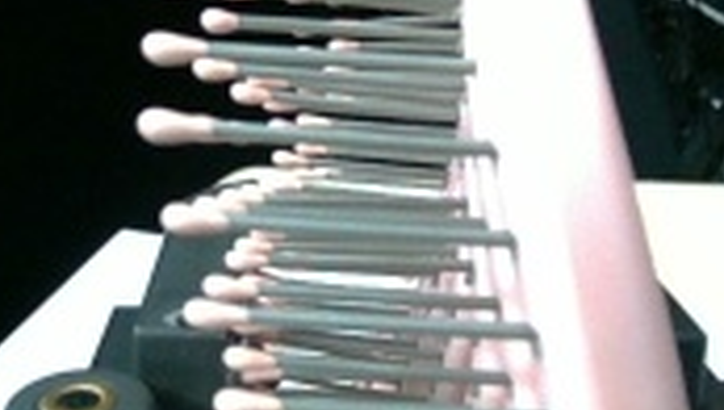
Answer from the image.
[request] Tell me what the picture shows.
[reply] A close view of what looks like a hairbrush, with rows of thin grey bristles with rounded pale pink tips sticking out of a pink and white base, and dark parts below it.
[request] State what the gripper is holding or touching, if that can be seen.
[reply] It isn't clear from this view whether the gripper is holding or touching anything.
[request] What is the depth value of the brush at column 541, row 294? Roughly is fine.
[reply] Approx. 7 cm.
[request] How far off is the spot at column 14, row 140 from the brush at column 541, row 294? Roughly is fine.
[reply] Approx. 108 cm.
[request] What's the camera's distance to the spot at column 269, row 332? Roughly is fine.
[reply] Approx. 8 cm.
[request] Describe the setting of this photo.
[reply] There is a pale, flat surface in the lower part of the view, with a very dark background behind it.
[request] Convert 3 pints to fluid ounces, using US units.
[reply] 48 US fluid ounces
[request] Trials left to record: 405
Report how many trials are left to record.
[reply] There are 405 trials left to record.
